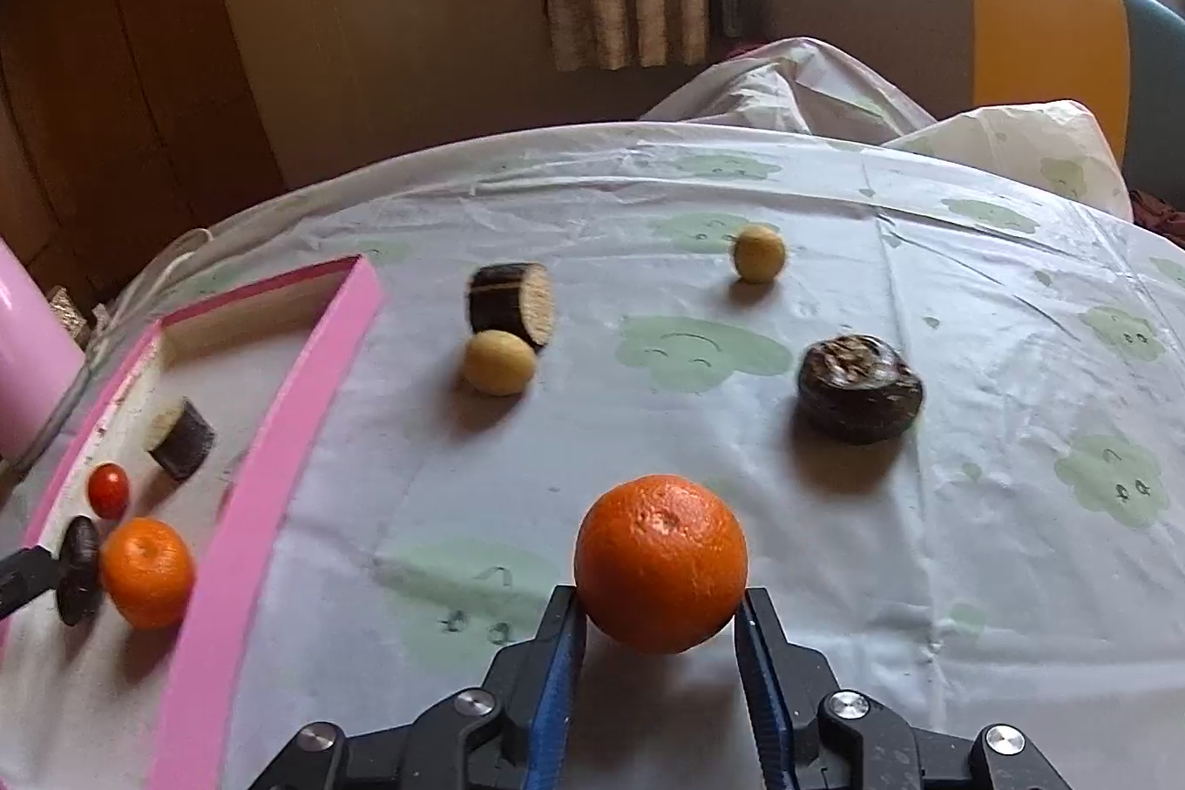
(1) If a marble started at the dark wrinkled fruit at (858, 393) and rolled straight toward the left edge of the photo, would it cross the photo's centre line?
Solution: Yes.
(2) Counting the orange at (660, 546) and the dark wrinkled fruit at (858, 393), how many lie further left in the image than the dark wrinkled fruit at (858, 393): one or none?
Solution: One.
